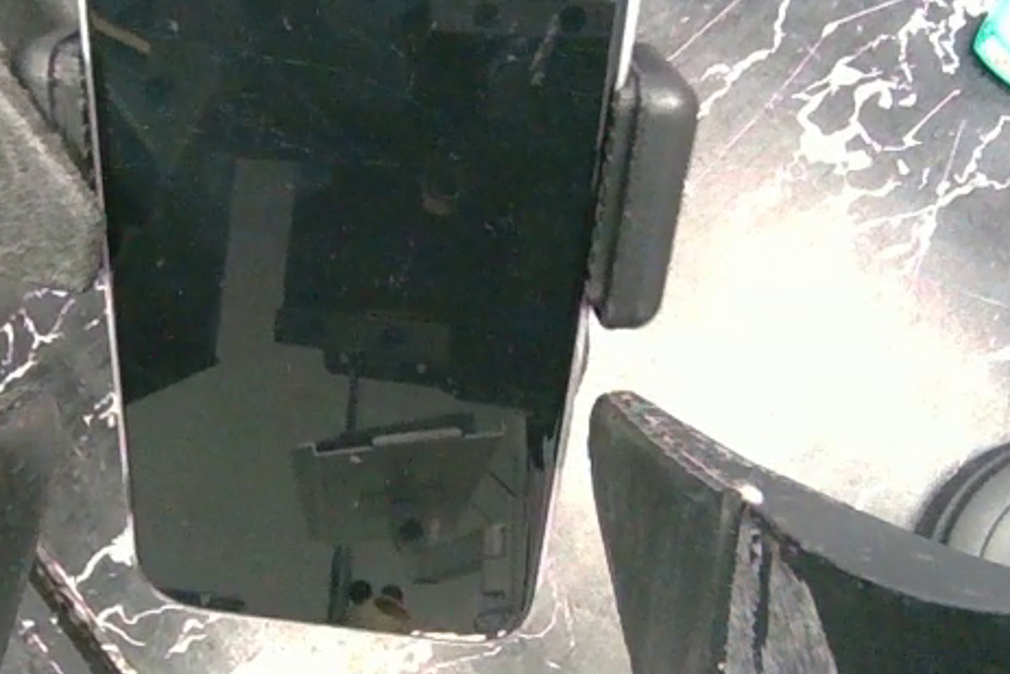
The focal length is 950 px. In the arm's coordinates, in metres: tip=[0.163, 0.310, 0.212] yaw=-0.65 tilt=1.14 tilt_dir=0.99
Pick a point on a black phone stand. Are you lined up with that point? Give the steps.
Black phone stand: at (642, 201)
Going straight down, the gripper lands at: (318, 409)
Error right in the image ≈ 0.048 m
Error up in the image ≈ 0.020 m
Image right, in the arm's axes = (cos(yaw), sin(yaw)) = (cos(-0.65), sin(-0.65)) = (0.796, -0.605)
Image up, in the arm's axes = (-sin(yaw), cos(yaw)) = (0.605, 0.796)
Move = error right × image right + error up × image up = 0.048 × (0.796, -0.605) + 0.020 × (0.605, 0.796) = (0.050, -0.013) m
Goal = tip + move = (0.163, 0.310) + (0.050, -0.013) = (0.213, 0.297) m
Length of the move = √(0.050² + (-0.013)²) = 0.052 m
Lined up (within 0.02 m)? 0.052 ≥ 0.02, so no
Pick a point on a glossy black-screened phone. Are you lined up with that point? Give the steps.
Glossy black-screened phone: at (361, 179)
Going straight down, the gripper lands at: (318, 409)
Error right in the image ≈ 0.012 m
Error up in the image ≈ 0.023 m
Image right, in the arm's axes = (cos(yaw), sin(yaw)) = (cos(-0.65), sin(-0.65)) = (0.796, -0.605)
Image up, in the arm's axes = (-sin(yaw), cos(yaw)) = (0.605, 0.796)
Move = error right × image right + error up × image up = 0.012 × (0.796, -0.605) + 0.023 × (0.605, 0.796) = (0.023, 0.011) m
Goal = tip + move = (0.163, 0.310) + (0.023, 0.011) = (0.186, 0.321) m
Length of the move = √(0.023² + 0.011²) = 0.025 m
Lined up (within 0.02 m)? 0.025 ≥ 0.02, so no
